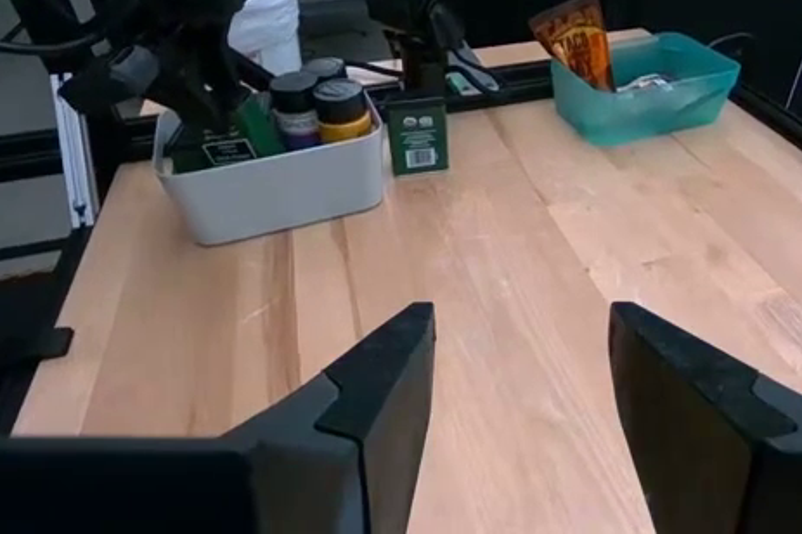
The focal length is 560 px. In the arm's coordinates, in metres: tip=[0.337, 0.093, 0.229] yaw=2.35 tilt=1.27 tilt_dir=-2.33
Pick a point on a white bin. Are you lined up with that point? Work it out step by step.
White bin: at (284, 186)
Where the gripper would land if lowered vertically: below the image
Gap right in the image ≈ -0.193 m
Gap up in the image ≈ 0.335 m
Image right, in the arm's axes = (cos(yaw), sin(yaw)) = (cos(2.35), sin(2.35)) = (-0.703, 0.711)
Image up, in the arm's axes = (-sin(yaw), cos(yaw)) = (-0.711, -0.703)
Move = gap right × image right + gap up × image up = -0.193 × (-0.703, 0.711) + 0.335 × (-0.711, -0.703) = (-0.103, -0.373) m
New position = tip + move = (0.337, 0.093) + (-0.103, -0.373) = (0.234, -0.280) m
Distance to move = √((-0.103)² + (-0.373)²) = 0.387 m
Lined up (within 0.02 m)? 0.387 ≥ 0.02, so no
